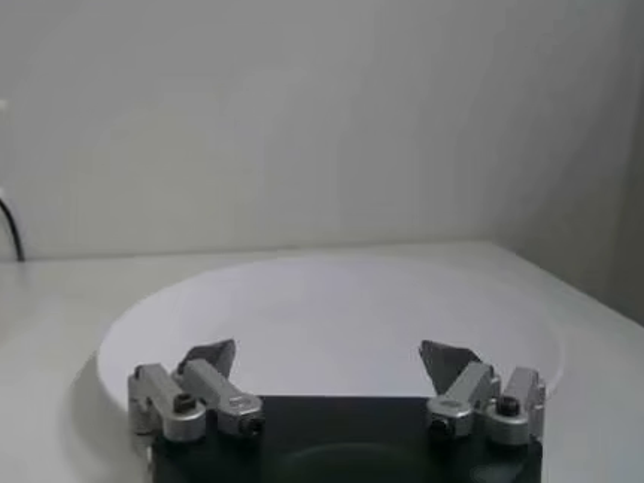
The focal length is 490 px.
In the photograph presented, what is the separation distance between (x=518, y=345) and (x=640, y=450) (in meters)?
0.09

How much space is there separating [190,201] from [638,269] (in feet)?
2.09

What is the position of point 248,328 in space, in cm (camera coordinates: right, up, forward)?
(-6.2, -7.2, 40.3)

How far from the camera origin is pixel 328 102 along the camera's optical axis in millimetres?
611

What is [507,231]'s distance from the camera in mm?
680

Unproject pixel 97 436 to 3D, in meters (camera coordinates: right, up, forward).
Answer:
(-0.130, -0.112, 0.278)

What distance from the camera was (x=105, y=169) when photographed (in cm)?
60.9

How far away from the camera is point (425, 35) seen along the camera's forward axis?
1.965ft

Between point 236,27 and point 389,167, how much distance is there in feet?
0.84

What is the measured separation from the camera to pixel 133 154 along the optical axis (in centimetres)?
60.7

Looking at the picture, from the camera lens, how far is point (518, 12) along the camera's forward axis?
601 millimetres

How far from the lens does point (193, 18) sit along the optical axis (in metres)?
0.57

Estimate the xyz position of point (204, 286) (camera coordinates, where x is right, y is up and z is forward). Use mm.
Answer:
(-106, -41, 436)

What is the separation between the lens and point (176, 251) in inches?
25.41

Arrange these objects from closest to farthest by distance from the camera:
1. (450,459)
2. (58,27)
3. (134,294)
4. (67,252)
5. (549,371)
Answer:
(450,459), (549,371), (134,294), (58,27), (67,252)

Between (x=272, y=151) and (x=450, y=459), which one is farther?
(x=272, y=151)

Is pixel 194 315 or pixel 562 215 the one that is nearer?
pixel 194 315

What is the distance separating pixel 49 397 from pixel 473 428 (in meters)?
0.28

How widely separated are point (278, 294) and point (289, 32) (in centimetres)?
32.7

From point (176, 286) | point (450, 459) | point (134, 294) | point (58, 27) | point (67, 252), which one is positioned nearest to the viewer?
point (450, 459)

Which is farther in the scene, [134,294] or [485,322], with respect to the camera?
[134,294]

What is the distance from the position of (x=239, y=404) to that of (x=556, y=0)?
0.65m

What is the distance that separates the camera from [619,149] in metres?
0.66
